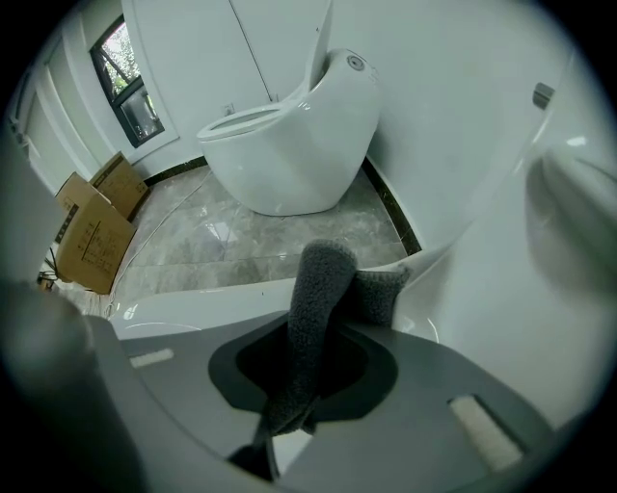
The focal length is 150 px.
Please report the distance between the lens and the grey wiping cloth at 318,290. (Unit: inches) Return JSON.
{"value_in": 3.1}
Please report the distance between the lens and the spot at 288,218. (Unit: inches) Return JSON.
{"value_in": 27.7}
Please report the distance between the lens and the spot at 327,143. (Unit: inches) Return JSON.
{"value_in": 15.0}
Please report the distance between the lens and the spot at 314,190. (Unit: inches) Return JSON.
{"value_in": 21.4}
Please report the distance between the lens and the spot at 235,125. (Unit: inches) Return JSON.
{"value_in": 13.8}
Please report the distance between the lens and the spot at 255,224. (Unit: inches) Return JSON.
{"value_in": 27.3}
